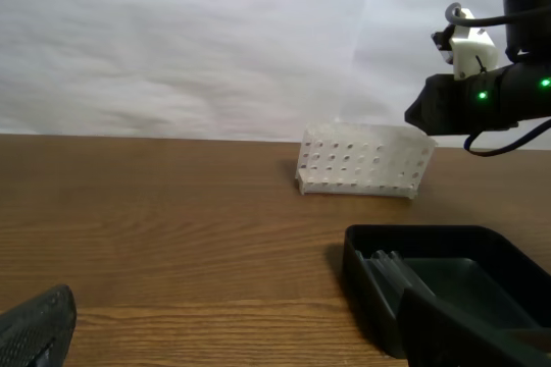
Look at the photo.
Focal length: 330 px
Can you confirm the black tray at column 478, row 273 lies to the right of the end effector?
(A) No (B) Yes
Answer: (B) Yes
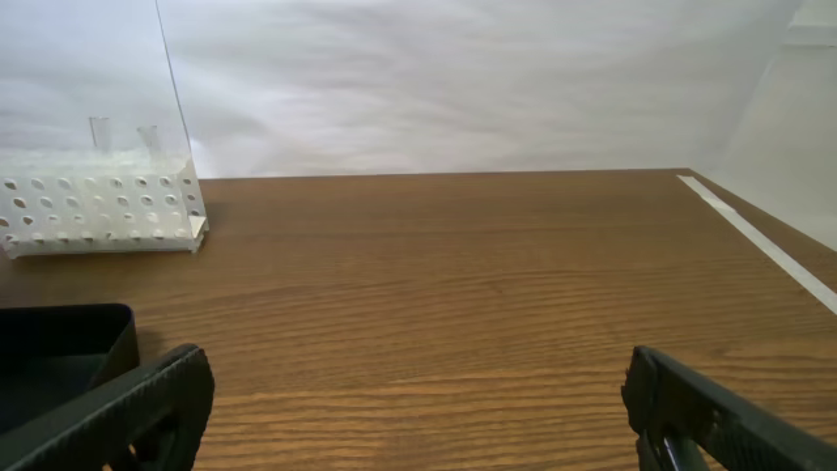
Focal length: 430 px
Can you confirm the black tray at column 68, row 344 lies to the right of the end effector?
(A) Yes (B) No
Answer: (B) No
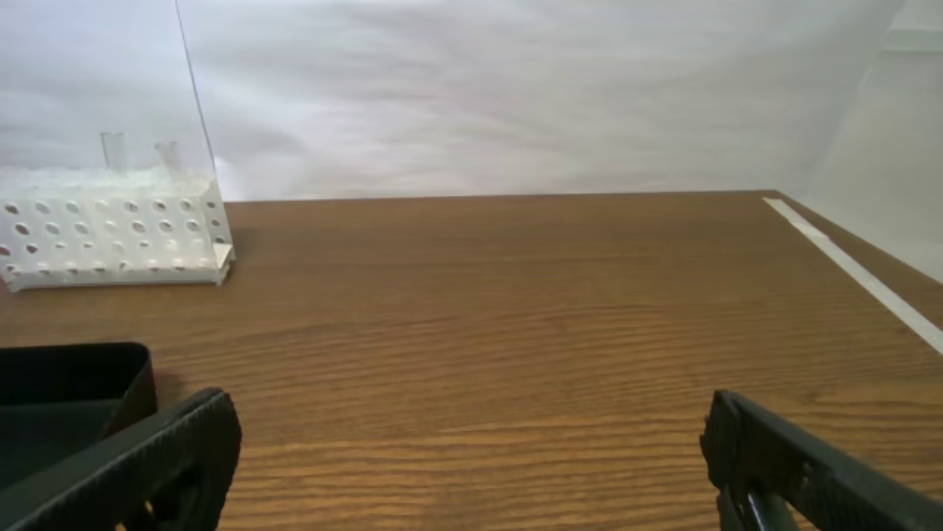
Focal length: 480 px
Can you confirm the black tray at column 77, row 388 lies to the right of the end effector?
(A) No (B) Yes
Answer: (A) No
